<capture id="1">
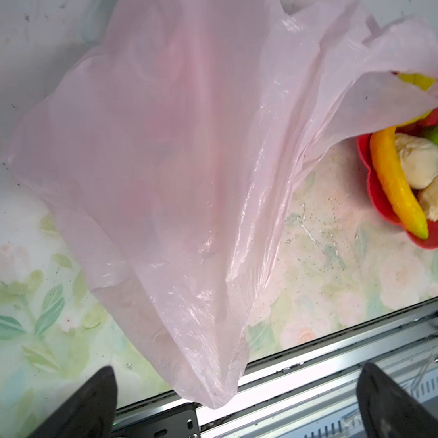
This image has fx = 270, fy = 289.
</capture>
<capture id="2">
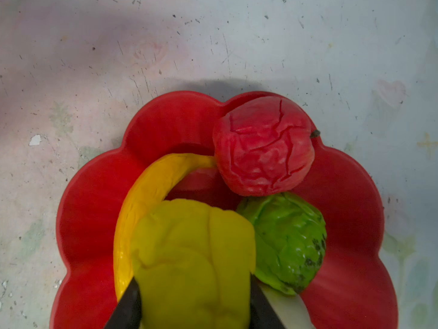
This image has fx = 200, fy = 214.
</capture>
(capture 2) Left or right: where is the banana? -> left
